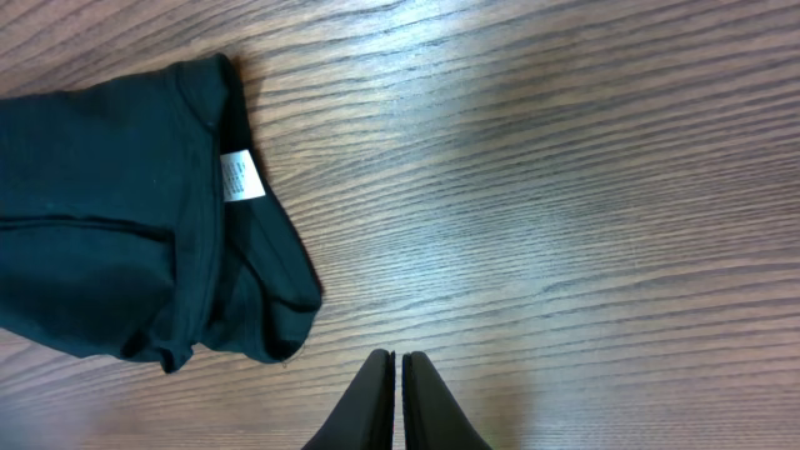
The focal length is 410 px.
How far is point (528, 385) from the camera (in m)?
0.258
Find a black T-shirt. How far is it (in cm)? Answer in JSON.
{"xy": [100, 200], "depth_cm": 22.9}
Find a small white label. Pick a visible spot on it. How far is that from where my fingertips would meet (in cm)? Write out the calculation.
Where the fingertips would meet: at (395, 372), depth ≈ 9.5 cm
Small white label: at (240, 175), depth ≈ 21.4 cm
Forward = object depth - fingertip depth = 21.4 - 9.5 = 11.9 cm
Right of the fingertips ≈ -8.2 cm
Down from the fingertips ≈ -6.0 cm
Straight-line distance = √(forward² + right² + down²) = √(11.9² + (-8.2)² + (-6.0)²) = 15.6 cm
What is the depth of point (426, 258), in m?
0.226
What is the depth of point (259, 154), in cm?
21.4
